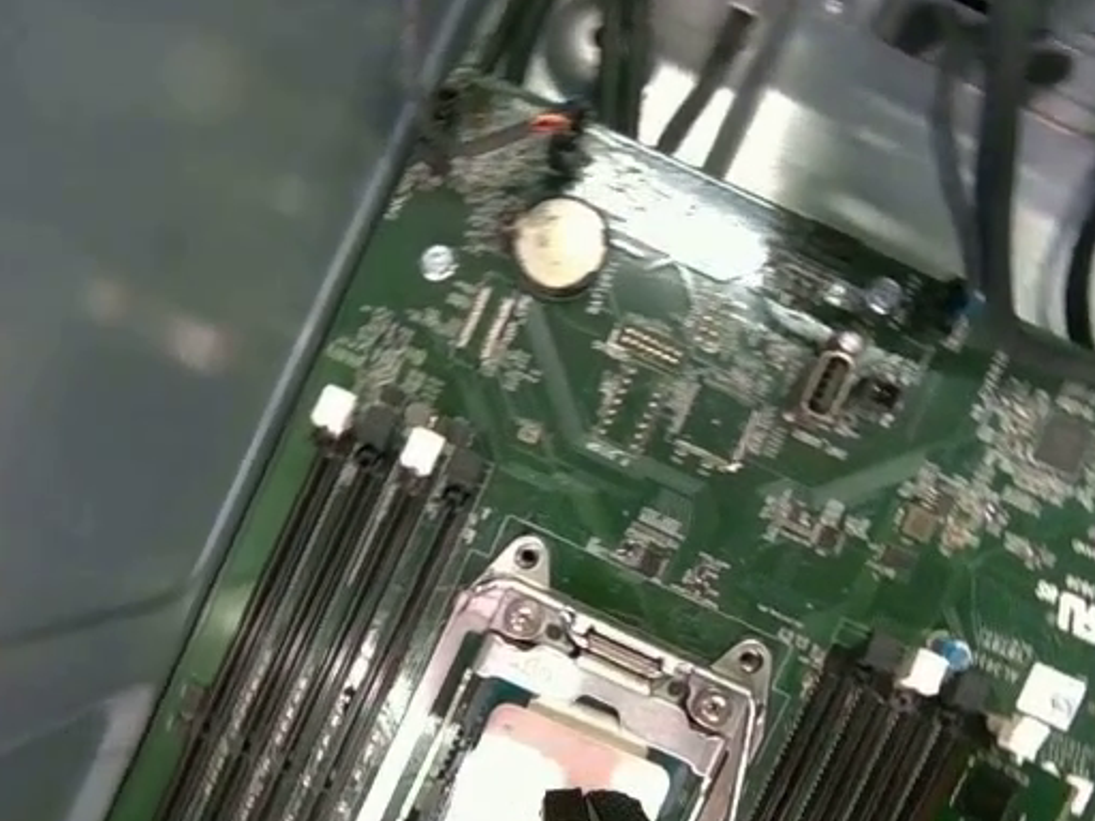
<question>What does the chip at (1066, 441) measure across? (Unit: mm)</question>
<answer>That'd be about 12 millimetres.</answer>
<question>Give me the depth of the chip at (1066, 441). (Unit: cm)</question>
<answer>Roughly 19.1 centimetres.</answer>
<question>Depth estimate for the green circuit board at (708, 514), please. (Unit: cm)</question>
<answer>Close to 19.3 centimetres.</answer>
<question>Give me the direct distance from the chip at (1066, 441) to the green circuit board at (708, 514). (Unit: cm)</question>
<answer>Looks like 8.3 centimetres.</answer>
